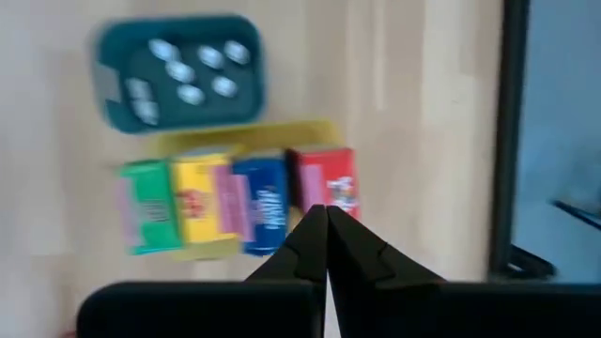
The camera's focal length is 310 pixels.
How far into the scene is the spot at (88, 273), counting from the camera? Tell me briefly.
Along the camera's viewing axis, the spot at (88, 273) is 35.7 cm out.
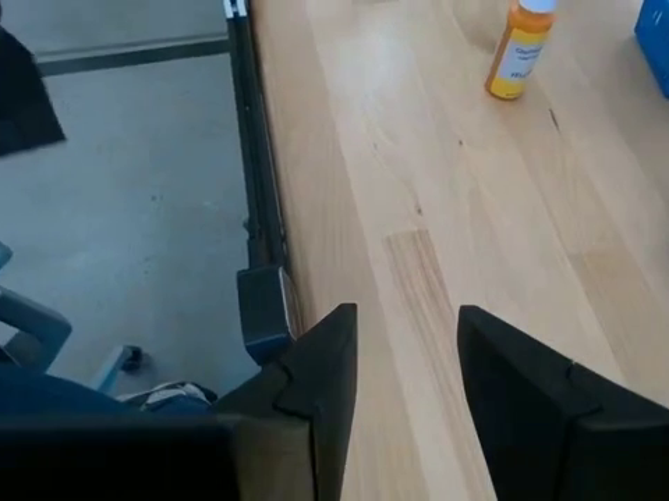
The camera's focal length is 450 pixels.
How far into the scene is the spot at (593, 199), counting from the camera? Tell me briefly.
Along the camera's viewing axis, the spot at (593, 199) is 33.4 cm out.
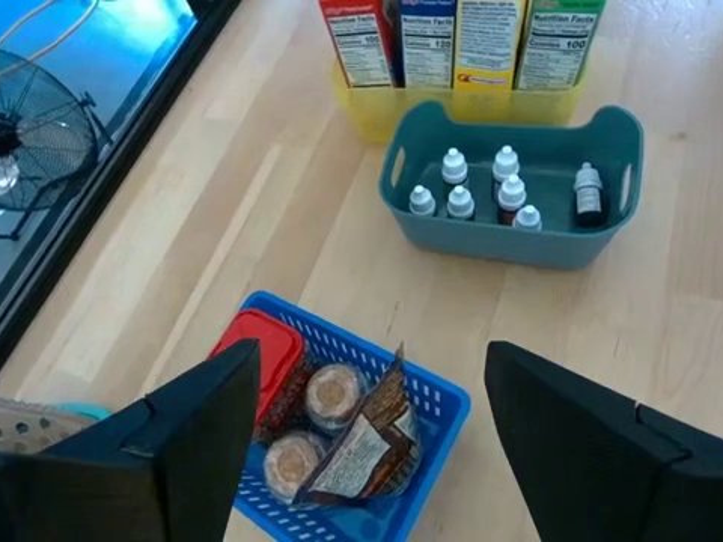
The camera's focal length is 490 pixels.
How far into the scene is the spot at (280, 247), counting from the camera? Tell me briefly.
Along the camera's viewing axis, the spot at (280, 247) is 40.1 cm out.
